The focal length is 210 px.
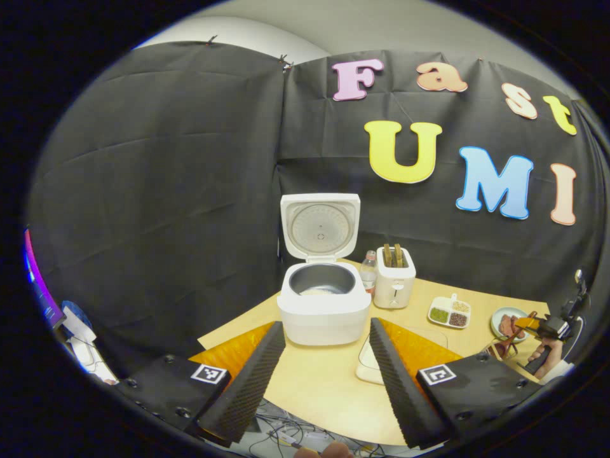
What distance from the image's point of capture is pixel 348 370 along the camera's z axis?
0.43 m

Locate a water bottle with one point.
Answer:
[369, 270]

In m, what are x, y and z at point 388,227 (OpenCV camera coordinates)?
(0.397, -0.010, 0.908)

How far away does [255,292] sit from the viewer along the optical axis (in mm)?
1168

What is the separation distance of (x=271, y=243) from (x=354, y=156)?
2.436ft

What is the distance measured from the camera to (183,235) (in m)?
0.80

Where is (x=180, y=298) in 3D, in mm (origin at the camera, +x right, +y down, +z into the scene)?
(-619, 369, 798)

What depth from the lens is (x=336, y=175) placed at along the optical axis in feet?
3.27

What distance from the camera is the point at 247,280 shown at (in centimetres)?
111.8

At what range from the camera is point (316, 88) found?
3.070 ft

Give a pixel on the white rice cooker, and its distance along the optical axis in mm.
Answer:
[324, 312], 469 mm

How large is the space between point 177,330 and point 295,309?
784 millimetres

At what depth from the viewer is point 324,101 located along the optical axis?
928 mm

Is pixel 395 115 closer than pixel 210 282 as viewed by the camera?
Yes

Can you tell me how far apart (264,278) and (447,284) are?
1041mm

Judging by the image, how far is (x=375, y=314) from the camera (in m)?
0.64

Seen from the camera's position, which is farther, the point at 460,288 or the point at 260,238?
the point at 260,238

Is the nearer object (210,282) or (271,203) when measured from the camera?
(210,282)

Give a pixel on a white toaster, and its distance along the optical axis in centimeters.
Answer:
(394, 284), 60.9 centimeters

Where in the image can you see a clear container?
[366, 362]

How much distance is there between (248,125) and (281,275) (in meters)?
1.08
